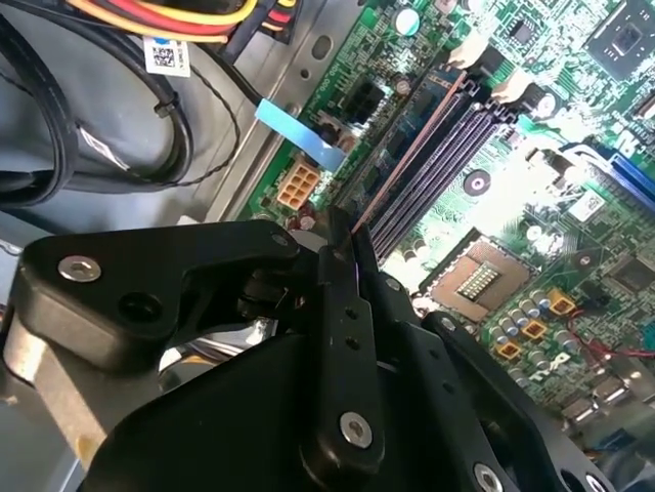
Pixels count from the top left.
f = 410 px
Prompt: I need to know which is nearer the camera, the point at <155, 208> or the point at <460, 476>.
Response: The point at <460, 476>

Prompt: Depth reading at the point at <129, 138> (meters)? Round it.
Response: 0.17 m

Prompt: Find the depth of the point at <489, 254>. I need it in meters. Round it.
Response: 0.19 m

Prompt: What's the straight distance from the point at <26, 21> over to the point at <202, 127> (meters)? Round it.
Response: 0.07 m

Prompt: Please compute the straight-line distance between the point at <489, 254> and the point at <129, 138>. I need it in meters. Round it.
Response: 0.17 m

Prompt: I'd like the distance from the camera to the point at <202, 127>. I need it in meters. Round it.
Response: 0.17 m

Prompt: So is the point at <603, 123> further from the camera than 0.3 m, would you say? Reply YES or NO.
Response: NO

